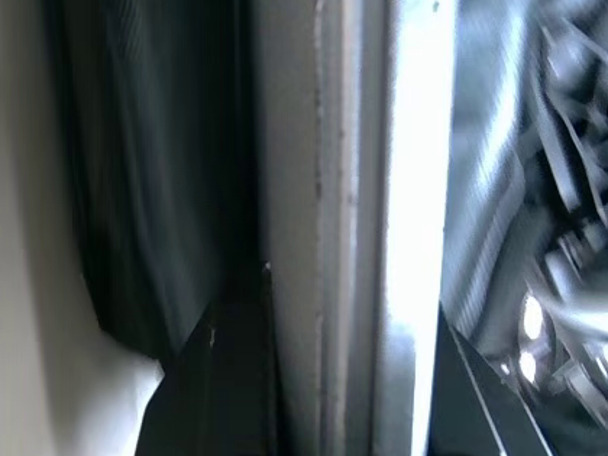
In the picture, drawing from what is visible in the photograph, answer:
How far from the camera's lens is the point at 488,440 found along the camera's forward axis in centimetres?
6.3

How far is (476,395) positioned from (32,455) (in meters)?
0.071

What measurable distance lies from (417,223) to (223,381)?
0.028 metres

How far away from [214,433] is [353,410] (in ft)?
0.048

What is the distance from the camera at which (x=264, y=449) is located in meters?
0.057

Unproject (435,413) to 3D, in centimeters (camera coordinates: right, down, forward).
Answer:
(1.5, 2.1, 6.6)

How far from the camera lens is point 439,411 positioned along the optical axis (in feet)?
0.216

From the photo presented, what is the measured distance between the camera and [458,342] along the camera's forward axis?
76 millimetres

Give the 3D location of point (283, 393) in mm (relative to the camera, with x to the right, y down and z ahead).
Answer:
(-2, 19, 66)

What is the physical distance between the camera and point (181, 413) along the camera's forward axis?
2.43 inches

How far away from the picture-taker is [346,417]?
5.7 cm

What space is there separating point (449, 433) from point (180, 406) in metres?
0.030

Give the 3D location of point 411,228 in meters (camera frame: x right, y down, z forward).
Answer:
(0.010, 0.000, 0.054)

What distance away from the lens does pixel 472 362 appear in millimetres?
74

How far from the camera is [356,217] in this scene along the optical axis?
0.054m

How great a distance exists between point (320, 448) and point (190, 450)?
0.013m

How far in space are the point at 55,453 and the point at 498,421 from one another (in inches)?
2.90

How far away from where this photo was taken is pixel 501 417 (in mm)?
67
